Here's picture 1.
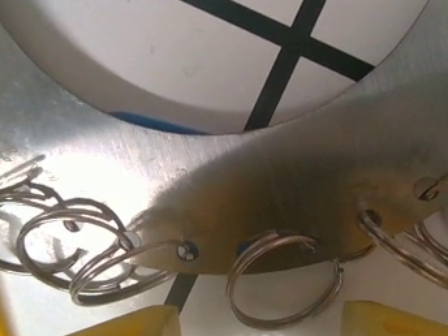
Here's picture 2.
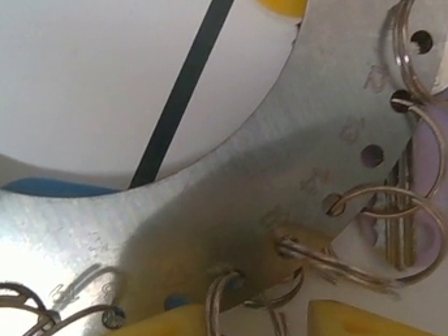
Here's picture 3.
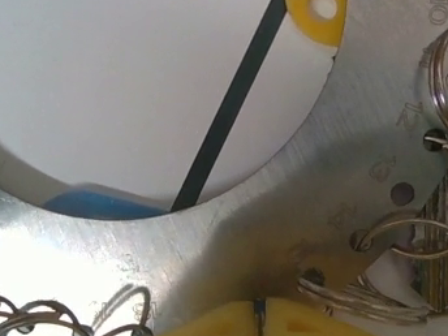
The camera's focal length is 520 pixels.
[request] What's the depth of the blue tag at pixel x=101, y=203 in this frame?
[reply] Approximately 10.4 cm.
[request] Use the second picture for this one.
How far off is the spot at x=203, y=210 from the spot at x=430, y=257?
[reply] Approximately 4.7 cm.
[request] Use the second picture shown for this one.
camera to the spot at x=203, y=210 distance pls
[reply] Approximately 9.6 cm.
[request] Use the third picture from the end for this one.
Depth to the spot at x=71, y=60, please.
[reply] Approximately 10.2 cm.
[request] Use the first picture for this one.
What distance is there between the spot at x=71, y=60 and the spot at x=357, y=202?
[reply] Approximately 6.2 cm.
